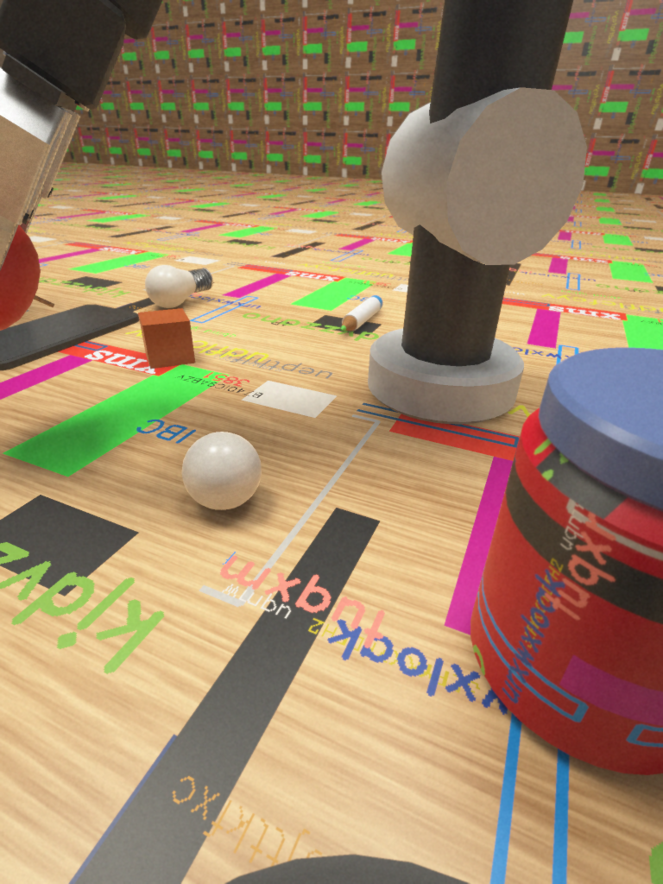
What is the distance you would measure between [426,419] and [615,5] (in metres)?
2.738

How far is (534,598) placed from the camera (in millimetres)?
137

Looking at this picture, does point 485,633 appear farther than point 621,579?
Yes

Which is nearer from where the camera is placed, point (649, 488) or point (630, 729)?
point (649, 488)

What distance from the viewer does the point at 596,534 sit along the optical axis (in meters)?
0.115

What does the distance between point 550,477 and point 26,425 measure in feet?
1.067

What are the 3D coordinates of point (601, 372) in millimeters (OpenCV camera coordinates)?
(76, -20, 136)

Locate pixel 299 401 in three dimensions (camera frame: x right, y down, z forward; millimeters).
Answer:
(-24, -30, 359)

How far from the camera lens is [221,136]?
2985 mm

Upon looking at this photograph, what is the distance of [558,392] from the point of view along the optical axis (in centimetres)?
12.6

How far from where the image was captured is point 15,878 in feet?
0.409

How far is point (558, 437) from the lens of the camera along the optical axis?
0.125m

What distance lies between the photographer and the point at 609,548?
11.3cm

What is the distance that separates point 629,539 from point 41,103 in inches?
9.94

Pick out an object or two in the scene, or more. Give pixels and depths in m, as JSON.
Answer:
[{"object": "ball", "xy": [221, 470], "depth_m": 0.228}, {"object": "marker", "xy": [362, 313], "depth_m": 0.500}]

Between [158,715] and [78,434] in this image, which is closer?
[158,715]

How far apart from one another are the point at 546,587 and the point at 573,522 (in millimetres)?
24

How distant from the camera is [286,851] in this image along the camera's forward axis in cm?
13.1
